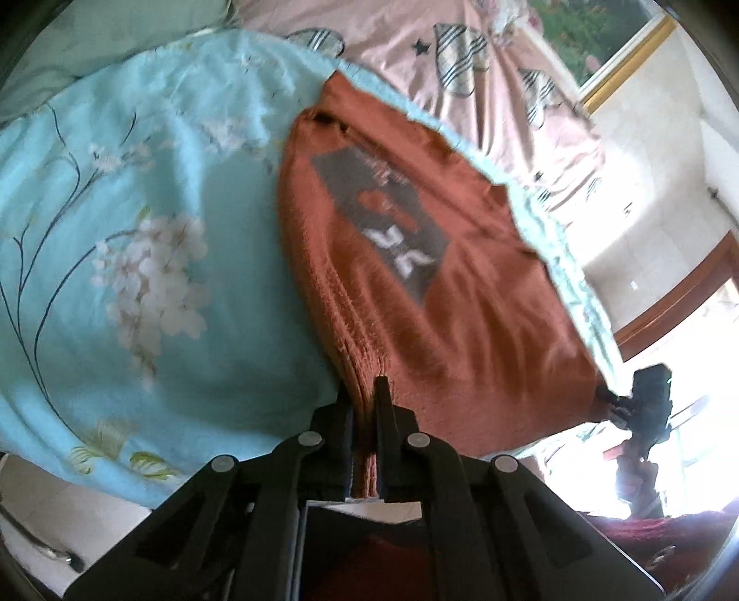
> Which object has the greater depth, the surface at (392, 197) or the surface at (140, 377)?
the surface at (392, 197)
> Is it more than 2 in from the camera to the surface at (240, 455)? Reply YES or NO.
YES
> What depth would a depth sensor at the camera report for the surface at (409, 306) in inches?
7.6 in
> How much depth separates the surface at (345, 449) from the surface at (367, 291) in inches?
3.8 in
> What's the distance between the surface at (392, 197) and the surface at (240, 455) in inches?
9.9 in
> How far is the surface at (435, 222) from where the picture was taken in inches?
11.7 in
